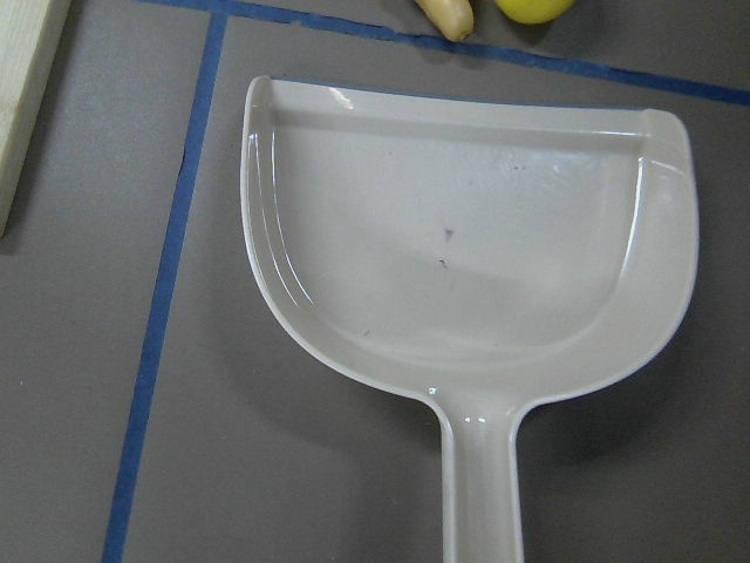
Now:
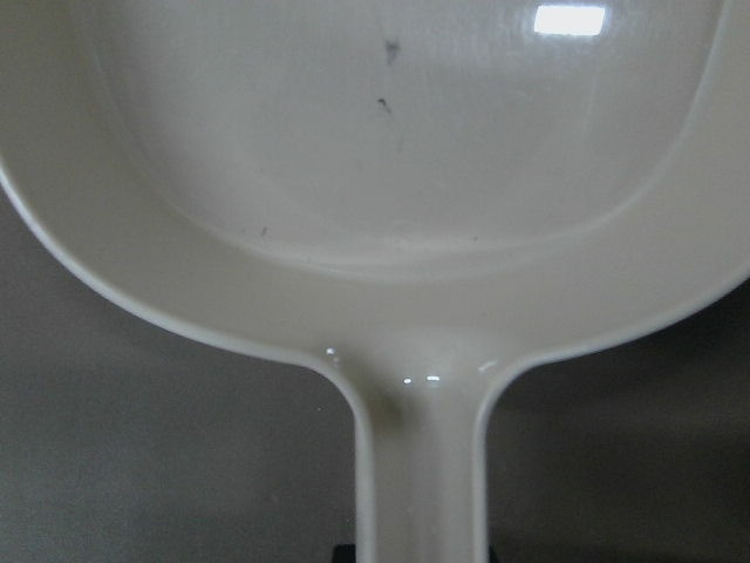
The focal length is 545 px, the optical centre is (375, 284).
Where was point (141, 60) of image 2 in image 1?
[327, 188]
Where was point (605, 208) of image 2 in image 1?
[607, 274]
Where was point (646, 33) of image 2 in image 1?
[614, 181]
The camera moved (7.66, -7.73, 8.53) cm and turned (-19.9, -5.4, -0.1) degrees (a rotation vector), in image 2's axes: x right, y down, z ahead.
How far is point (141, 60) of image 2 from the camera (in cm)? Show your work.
Match in image 1: (327, 188)
Lens distortion: small
Corrected for the turn = (327, 188) rotated by (19.9, 5.4, 0.1) degrees = (376, -29)
Disparity in x = 376 - 141 = 235 px
Pixels from centre = 376 - 375 = 1 px
Depth = (focal length * move right - pixels from centre * move ahead) / disparity = (545 * 7.66 - 1 * 8.53) / 235 = (4174.7 - 8.53) / 235 = 4166.17 / 235 = 17.7 cm
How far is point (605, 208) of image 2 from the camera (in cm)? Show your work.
Match in image 1: (607, 274)
Lens distortion: small
Corrected for the turn = (607, 274) rotated by (19.9, 5.4, 0.1) degrees = (691, 70)
Disparity in y = 70 - 208 = -138 px
Pixels from centre = 70 - 284 = -214 px
Depth = (focal length * move down - pixels from centre * move ahead) / disparity = (545 * (-7.73) - (-214) * 8.53) / (-138) = (-4212.85 - (-1825.42)) / (-138) = -2387.43 / (-138) = 17.3 cm
